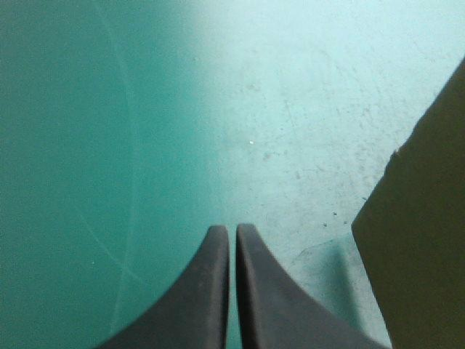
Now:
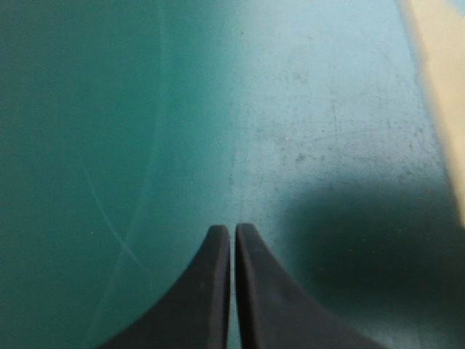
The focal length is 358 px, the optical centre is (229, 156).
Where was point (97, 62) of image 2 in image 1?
[70, 111]
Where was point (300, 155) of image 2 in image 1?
[265, 154]
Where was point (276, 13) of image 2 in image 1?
[221, 36]
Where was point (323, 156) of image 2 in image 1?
[286, 151]
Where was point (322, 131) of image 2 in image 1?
[281, 129]
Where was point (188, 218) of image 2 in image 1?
[176, 230]
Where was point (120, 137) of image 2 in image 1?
[102, 172]
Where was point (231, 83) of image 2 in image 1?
[193, 104]
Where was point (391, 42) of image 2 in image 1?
[327, 40]
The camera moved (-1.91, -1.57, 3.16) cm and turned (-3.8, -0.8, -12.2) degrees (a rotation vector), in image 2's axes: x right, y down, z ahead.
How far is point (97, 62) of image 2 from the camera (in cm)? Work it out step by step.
In image 1: (70, 111)
Lens distortion: small
Corrected for the turn = (70, 111) rotated by (3.8, 0.8, 12.2) degrees = (89, 55)
Disparity in x = 89 - 97 = -8 px, too small to triangulate
Depth by eye ~ 33.6 cm
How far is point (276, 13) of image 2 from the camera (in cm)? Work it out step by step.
In image 1: (221, 36)
Lens distortion: small
Corrected for the turn = (221, 36) rotated by (3.8, 0.8, 12.2) degrees = (255, 11)
Disparity in x = 255 - 276 = -21 px
Pixels from centre = 255 - 229 = 26 px
Depth = (focal length * move right - pixels from centre * move ahead) / disparity = (358 * (-1.91) - 26 * 3.16) / (-21) = (-683.78 - 82.16) / (-21) = -765.94 / (-21) = 36.5 cm
